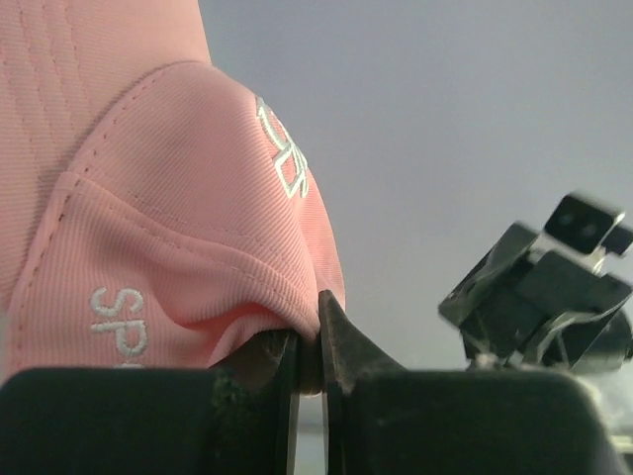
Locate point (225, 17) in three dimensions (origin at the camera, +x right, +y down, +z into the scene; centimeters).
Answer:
(-16.1, -38.8, 65.4)

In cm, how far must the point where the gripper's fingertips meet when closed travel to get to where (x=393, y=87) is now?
60.3

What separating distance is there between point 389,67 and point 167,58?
23.24 inches

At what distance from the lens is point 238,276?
0.322 ft

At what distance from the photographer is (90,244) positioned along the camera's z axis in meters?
0.107

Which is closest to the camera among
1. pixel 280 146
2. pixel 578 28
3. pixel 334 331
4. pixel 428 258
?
pixel 334 331

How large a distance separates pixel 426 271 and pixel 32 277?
73.6 centimetres

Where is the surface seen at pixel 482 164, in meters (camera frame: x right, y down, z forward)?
(0.293, -0.140, 0.686)

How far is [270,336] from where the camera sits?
3.66 inches

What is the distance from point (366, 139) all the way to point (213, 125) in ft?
1.996

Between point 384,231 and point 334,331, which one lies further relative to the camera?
point 384,231

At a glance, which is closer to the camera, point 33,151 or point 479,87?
point 33,151

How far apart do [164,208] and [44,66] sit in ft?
0.180

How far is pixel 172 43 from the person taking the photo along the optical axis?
5.52 inches

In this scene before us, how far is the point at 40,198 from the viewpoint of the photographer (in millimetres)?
108

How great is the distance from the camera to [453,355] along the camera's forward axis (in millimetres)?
837

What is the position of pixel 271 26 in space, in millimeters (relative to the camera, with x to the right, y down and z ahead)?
(-80, -369, 650)

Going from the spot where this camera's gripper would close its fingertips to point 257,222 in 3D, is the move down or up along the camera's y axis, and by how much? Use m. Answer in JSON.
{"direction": "up", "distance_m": 0.024}

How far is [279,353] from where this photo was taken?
83 mm

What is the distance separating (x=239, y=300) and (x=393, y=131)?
2.119 feet

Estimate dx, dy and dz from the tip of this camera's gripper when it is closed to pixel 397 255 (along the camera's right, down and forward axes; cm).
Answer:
(16.1, 0.8, 62.4)

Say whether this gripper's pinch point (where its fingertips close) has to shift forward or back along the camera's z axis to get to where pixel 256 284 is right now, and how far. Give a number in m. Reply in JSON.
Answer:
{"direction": "back", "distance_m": 0.053}

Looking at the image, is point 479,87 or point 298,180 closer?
point 298,180

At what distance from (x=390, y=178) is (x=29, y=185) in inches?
25.76

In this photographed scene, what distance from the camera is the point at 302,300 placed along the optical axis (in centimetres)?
10.0

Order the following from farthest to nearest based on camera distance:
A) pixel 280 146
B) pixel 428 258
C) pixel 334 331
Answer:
pixel 428 258 > pixel 280 146 > pixel 334 331

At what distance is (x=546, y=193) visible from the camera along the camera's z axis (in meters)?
0.685
